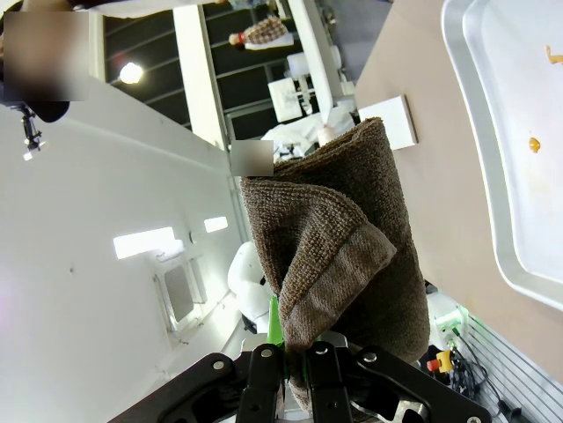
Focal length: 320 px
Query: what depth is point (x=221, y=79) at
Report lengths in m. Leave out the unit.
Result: 5.79
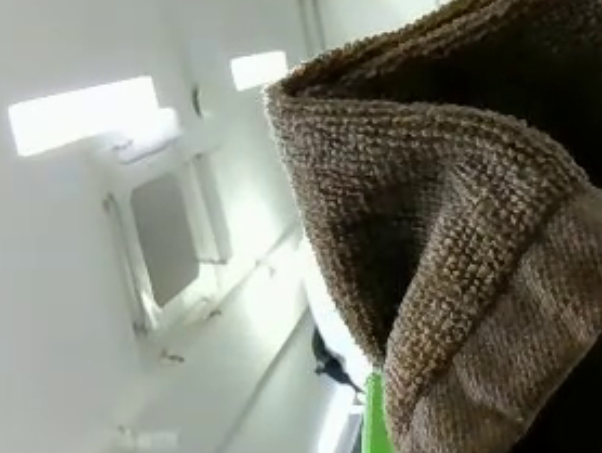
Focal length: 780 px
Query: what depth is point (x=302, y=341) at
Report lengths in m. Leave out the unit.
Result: 4.71
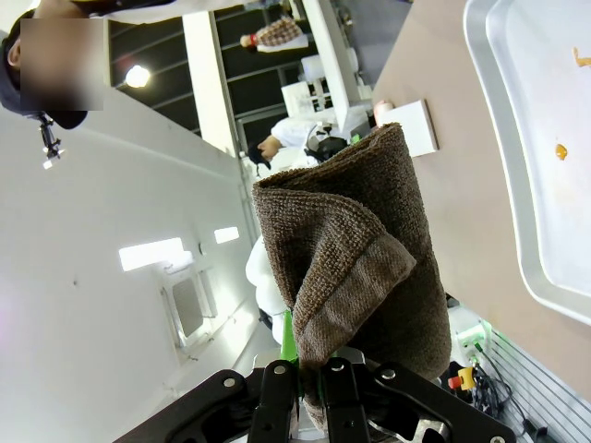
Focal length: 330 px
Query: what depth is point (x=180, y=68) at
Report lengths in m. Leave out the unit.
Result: 5.40
